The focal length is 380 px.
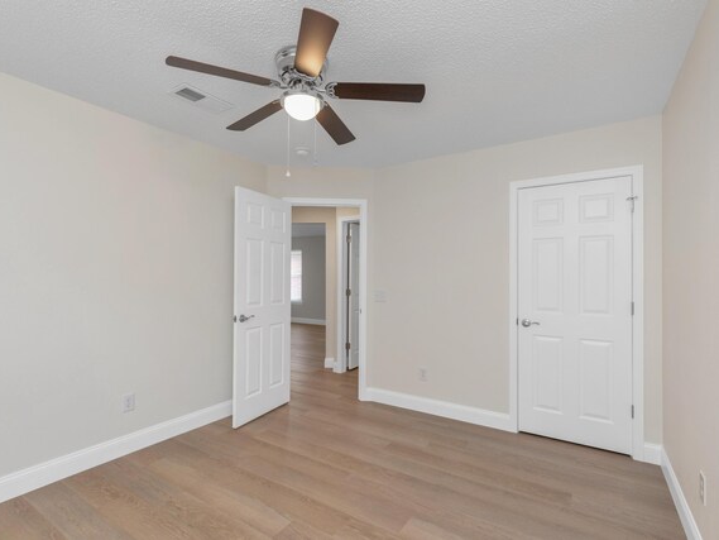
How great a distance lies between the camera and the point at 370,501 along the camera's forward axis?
2.25 m

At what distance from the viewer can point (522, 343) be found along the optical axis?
3.30m

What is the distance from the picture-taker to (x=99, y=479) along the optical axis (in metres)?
2.41

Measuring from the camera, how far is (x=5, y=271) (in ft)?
7.18

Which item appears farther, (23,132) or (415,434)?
(415,434)

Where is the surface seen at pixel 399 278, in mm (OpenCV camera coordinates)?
(421, 93, 3964)

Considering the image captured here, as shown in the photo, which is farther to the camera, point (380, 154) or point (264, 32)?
point (380, 154)

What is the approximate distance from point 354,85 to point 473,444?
276 cm

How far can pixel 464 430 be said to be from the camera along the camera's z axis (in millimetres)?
3314

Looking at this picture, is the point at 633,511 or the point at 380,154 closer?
the point at 633,511

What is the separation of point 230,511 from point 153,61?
255cm

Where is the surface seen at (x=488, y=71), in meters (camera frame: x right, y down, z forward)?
(0.72, -1.12, 2.14)

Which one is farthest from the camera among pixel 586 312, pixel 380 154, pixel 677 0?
pixel 380 154

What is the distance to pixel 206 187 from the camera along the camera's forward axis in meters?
3.40

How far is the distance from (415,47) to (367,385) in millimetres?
3201

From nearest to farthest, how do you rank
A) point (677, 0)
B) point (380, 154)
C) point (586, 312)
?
point (677, 0), point (586, 312), point (380, 154)

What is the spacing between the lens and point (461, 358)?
3.58 m

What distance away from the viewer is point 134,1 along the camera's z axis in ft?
5.26

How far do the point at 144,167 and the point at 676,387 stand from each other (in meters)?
3.93

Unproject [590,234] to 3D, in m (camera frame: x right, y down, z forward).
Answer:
(1.82, -0.28, 3.02)

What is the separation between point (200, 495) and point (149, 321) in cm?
136

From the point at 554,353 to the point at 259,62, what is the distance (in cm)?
304

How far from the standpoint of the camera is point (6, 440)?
2.18m
